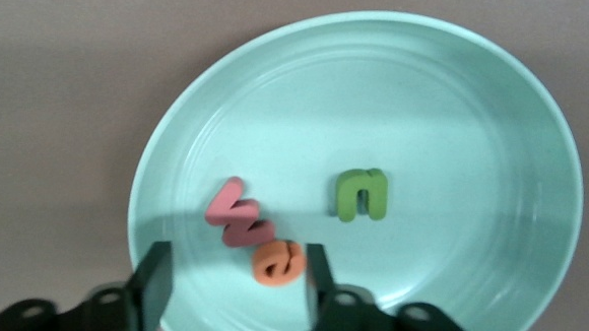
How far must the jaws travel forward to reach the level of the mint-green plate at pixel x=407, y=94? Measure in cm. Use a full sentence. Measured along the approach axis, the fingertips are short of the mint-green plate at pixel x=407, y=94 by 1.7 cm.
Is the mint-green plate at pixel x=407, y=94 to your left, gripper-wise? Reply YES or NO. NO
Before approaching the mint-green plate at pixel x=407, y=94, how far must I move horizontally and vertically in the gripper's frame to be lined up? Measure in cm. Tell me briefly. The gripper should go 7.3 cm right and 7.0 cm up.
